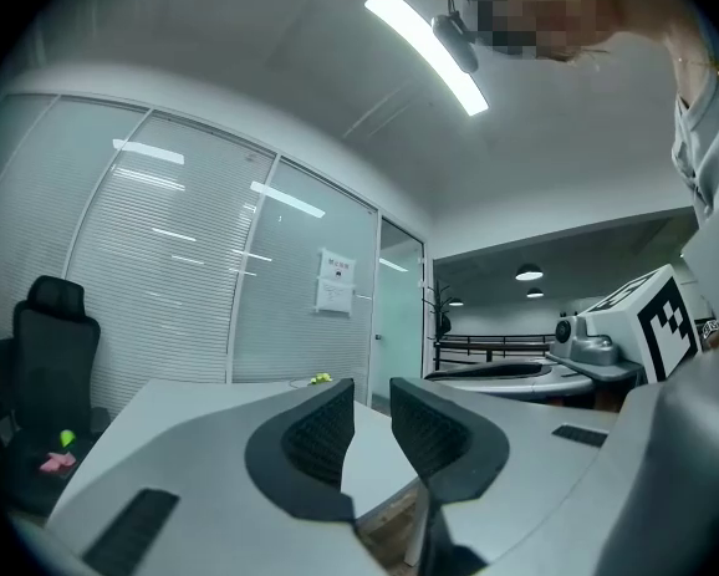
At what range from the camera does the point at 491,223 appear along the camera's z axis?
1.83 m

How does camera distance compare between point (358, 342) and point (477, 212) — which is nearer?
point (358, 342)

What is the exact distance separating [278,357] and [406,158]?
277.7 centimetres

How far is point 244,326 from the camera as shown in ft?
3.24

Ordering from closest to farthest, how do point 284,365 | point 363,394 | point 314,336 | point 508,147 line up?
1. point 284,365
2. point 314,336
3. point 363,394
4. point 508,147

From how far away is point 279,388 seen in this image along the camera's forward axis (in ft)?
3.03

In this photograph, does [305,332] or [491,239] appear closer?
[305,332]

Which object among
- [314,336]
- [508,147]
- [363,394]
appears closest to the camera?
[314,336]

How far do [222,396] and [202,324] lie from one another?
1.270ft

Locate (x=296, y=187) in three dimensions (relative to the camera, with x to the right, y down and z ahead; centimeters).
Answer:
(-48.1, -75.9, 129.4)

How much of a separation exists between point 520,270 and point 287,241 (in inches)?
142.11

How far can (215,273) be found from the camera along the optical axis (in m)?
0.90

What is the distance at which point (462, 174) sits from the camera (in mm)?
2272

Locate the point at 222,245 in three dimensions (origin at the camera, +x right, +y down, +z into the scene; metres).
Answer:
(-0.784, -0.240, 0.936)

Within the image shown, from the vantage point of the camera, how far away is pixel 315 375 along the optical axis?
4.033 feet

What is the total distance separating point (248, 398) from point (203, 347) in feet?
1.23

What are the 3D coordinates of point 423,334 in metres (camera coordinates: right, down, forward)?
(0.787, 0.572, 2.200)

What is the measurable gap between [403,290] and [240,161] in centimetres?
190.4

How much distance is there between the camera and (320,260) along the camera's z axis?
1.37 metres

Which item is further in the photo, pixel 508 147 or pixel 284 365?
pixel 508 147

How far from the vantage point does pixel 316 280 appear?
1335 mm

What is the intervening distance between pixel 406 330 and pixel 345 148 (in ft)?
6.70

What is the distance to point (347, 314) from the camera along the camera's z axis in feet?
4.84
